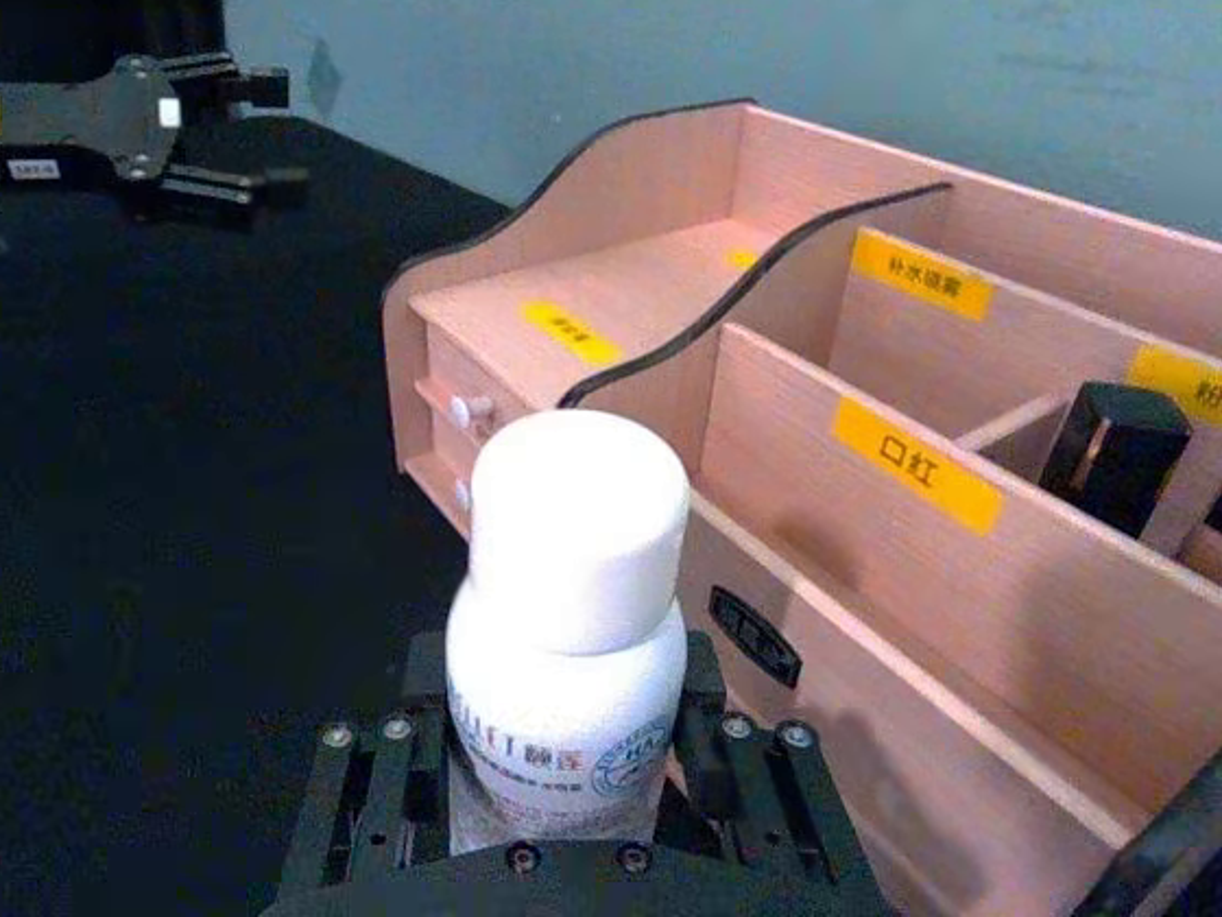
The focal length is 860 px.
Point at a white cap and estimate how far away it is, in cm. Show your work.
Location: (581, 496)
Endpoints: (575, 653), (583, 411)
Apparent size = sqrt((583 - 575)^2 + (653 - 411)^2) = 242 px
Physical size ≈ 3.7 cm
Depth = focal length * physical size / apparent size = 860 * 3.7 / 242 = 13.1 cm
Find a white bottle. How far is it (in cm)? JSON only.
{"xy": [566, 634], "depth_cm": 12.6}
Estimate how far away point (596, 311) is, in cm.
32.9
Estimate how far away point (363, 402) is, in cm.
42.9
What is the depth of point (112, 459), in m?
0.38
